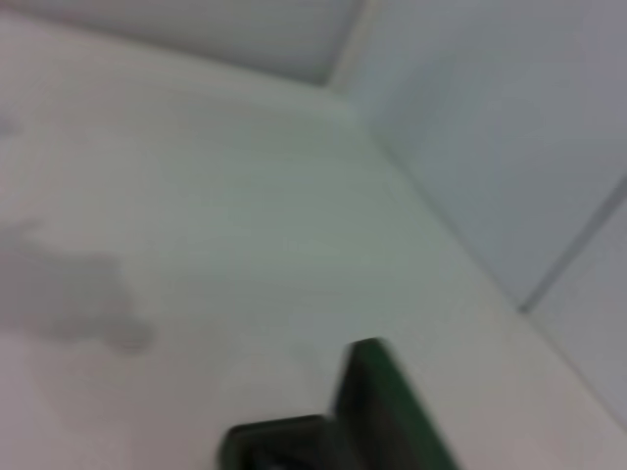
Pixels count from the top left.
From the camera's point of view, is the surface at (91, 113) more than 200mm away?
Yes
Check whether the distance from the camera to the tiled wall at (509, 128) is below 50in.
Yes
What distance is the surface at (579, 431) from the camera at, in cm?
That's 41.8cm.
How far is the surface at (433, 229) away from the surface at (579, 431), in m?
About 0.222m.
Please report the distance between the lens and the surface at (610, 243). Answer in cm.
42.8cm, roughly.
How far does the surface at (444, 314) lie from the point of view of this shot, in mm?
473mm, roughly.
